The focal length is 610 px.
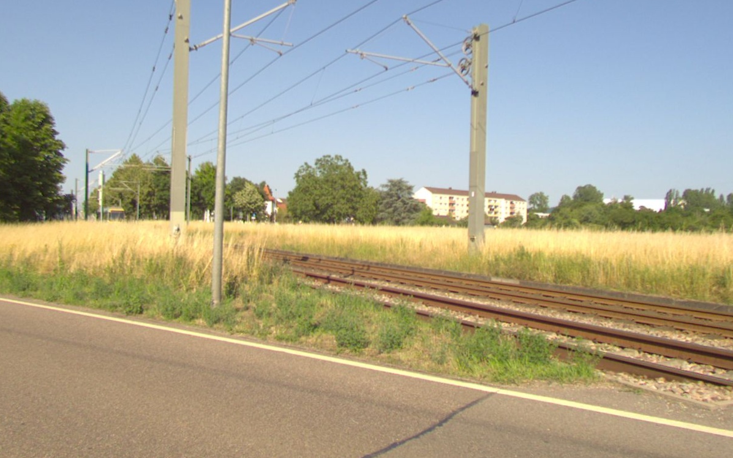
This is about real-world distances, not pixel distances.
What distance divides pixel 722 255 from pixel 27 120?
146ft

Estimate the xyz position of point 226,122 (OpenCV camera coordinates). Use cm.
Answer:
(-210, -156, 896)

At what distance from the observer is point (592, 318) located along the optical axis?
986 cm

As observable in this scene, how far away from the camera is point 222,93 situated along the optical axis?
8948 millimetres

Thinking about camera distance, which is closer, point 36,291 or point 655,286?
point 36,291

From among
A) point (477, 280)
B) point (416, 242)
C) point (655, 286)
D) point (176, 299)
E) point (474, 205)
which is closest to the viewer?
point (176, 299)

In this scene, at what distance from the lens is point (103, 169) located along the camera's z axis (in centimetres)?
5106

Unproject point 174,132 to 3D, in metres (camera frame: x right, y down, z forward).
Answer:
(-4.55, -2.21, 14.04)

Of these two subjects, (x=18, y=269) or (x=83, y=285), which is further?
(x=18, y=269)

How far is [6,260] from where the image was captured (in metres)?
15.2

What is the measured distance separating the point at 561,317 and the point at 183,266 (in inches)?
266

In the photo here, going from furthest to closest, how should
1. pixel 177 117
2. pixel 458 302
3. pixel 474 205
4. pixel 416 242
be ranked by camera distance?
pixel 416 242 → pixel 474 205 → pixel 177 117 → pixel 458 302

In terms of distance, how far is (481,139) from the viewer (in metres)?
18.6

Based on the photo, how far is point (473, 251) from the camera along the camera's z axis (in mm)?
18306

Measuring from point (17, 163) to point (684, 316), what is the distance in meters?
44.3

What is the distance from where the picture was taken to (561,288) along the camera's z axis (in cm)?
1453

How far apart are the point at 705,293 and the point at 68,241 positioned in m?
14.7

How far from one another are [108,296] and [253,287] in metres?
2.74

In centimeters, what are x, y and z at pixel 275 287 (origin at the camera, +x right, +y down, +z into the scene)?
(-157, 98, 1040)

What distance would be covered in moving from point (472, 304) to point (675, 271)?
469cm

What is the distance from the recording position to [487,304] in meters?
10.4

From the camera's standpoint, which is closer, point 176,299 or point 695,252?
point 176,299

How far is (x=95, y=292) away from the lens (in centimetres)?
1057
